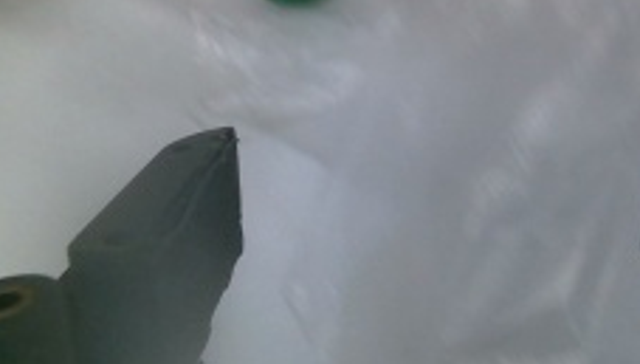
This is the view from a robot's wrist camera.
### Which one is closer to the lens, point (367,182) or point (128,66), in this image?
Looks like point (367,182).

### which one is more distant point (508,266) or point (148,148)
I'd go with point (148,148).

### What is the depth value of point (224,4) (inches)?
Somewhere near 10.5 in.

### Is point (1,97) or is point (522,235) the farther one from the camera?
Point (1,97), it's more distant.

